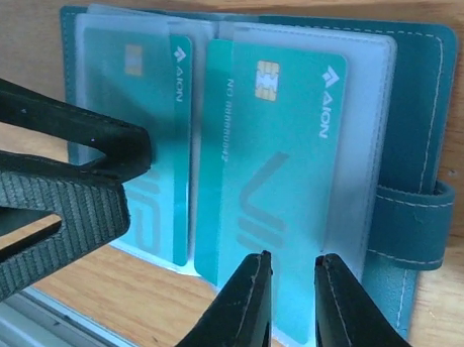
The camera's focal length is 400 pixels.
Prompt: Along the camera's left-right direction, which way would the teal-green credit card at (271, 99) have to move to get farther from the teal card at (136, 71): right or left?
Response: right

Prompt: Is less or more of the teal card at (136, 71) found on the photo's right half than on its left half?
Response: less

